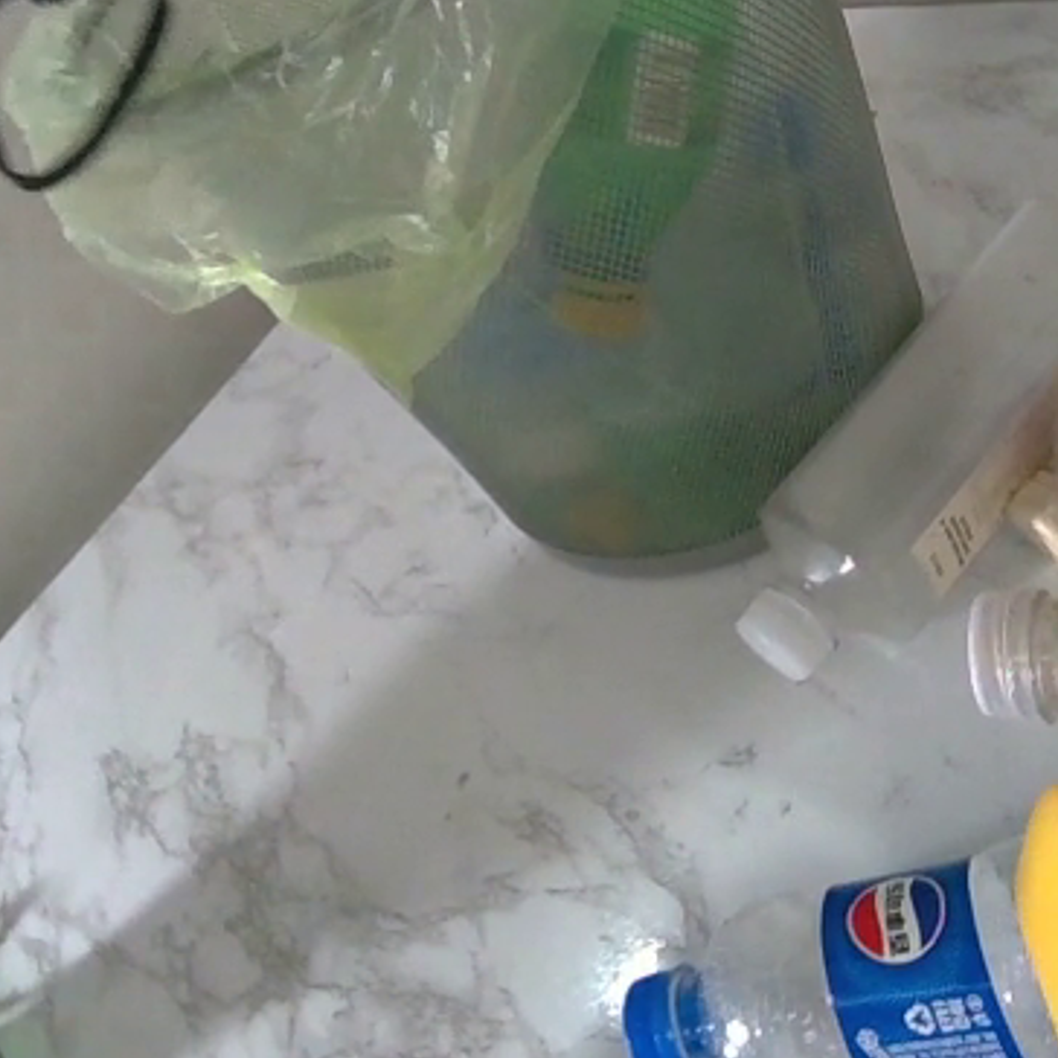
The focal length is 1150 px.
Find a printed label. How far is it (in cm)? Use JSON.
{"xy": [899, 943], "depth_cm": 29.2}
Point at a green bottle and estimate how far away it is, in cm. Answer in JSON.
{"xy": [635, 149], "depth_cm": 33.1}
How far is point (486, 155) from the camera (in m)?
0.299
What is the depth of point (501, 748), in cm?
46.6
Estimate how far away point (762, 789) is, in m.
0.399
